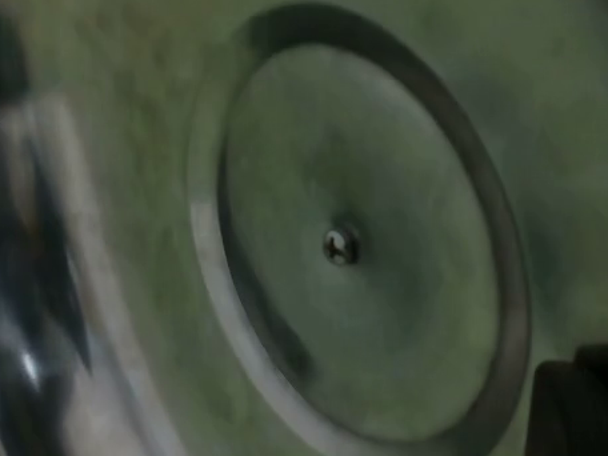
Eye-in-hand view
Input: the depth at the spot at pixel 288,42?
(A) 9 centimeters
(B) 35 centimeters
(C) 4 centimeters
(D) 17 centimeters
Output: (D) 17 centimeters
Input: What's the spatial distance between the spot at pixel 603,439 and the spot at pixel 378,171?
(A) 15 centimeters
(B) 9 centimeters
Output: (B) 9 centimeters
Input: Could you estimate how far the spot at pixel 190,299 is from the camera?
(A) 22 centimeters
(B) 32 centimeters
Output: (A) 22 centimeters
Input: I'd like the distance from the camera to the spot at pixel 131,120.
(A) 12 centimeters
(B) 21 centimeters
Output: (B) 21 centimeters
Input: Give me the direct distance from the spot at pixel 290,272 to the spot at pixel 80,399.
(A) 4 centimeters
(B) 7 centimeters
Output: (B) 7 centimeters
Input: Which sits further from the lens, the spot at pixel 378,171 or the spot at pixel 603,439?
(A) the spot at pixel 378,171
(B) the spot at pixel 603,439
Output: (A) the spot at pixel 378,171
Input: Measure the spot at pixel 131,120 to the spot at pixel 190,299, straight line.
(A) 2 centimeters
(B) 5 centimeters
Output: (B) 5 centimeters
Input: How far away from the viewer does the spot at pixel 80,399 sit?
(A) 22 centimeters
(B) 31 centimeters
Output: (A) 22 centimeters
